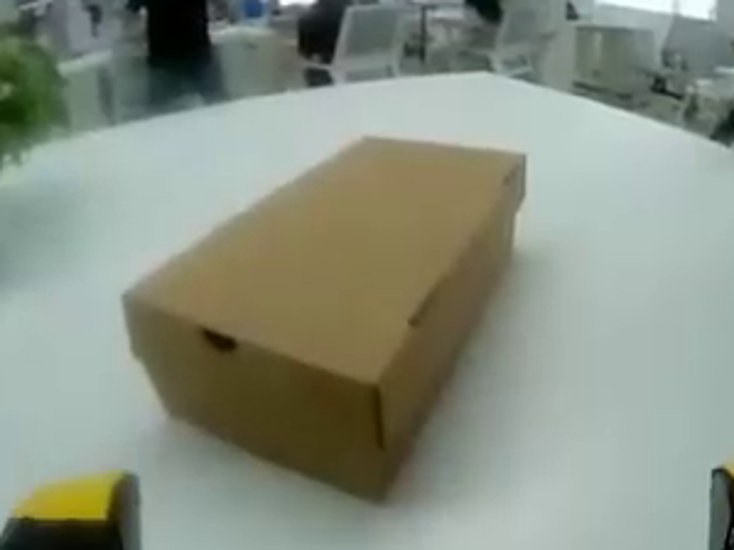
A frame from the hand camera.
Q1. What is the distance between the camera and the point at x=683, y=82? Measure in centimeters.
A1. 379.6 cm

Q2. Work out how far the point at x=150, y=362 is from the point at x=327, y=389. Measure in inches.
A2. 4.9 in

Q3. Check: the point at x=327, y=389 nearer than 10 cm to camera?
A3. no

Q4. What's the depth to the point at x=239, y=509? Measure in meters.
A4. 0.247 m

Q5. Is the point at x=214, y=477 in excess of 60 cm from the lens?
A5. no

